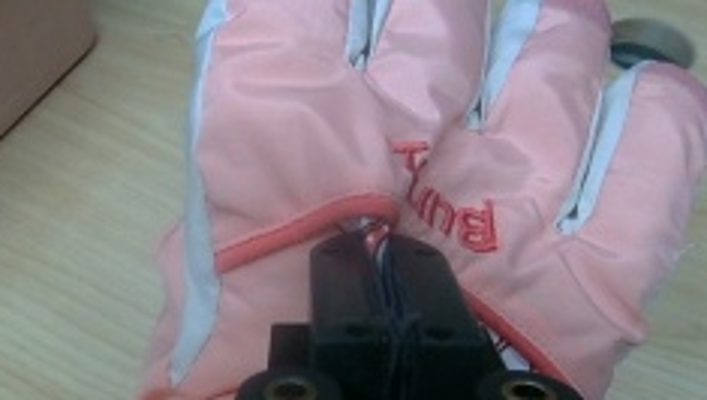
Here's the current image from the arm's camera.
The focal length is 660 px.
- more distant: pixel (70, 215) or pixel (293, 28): pixel (70, 215)
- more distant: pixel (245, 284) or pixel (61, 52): pixel (61, 52)
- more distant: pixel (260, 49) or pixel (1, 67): pixel (1, 67)
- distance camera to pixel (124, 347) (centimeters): 26.0
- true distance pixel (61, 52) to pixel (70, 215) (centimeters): 10.2
